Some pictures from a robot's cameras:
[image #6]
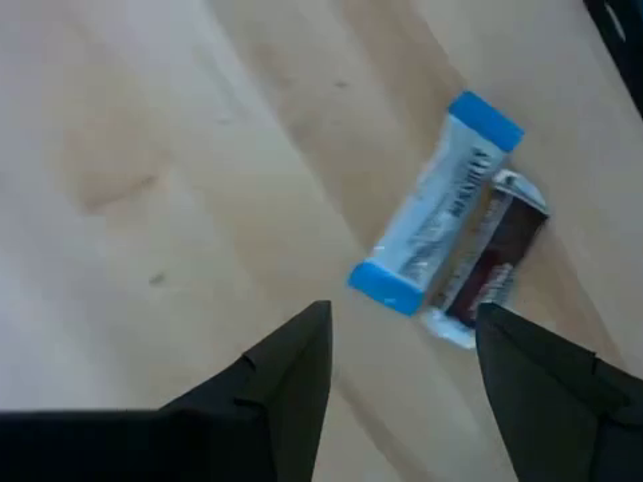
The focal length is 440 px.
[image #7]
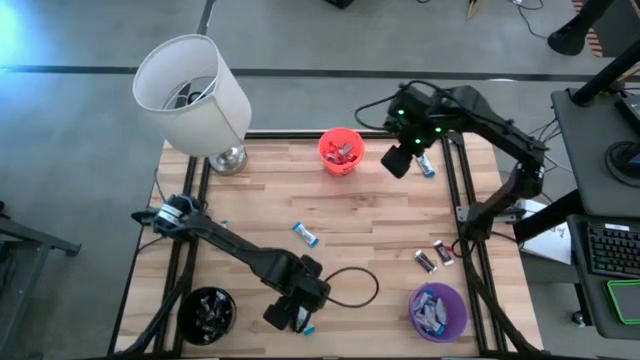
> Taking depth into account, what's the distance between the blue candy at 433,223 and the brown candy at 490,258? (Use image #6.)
roughly 3.1 centimetres
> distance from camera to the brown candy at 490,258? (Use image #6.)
roughly 18.4 centimetres
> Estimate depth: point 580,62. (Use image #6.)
roughly 18.4 centimetres
